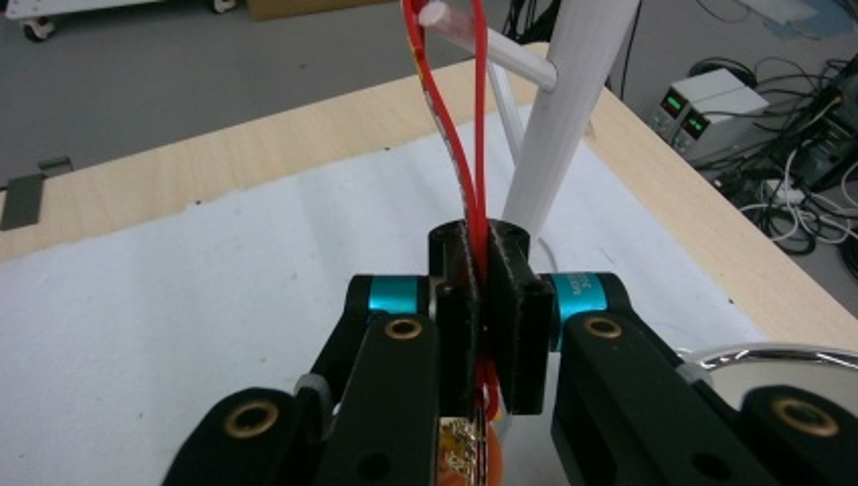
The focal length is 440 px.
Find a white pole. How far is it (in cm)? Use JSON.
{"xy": [593, 21], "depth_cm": 12.2}
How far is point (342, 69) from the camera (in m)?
1.359
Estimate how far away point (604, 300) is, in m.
0.081
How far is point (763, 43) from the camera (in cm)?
159.7
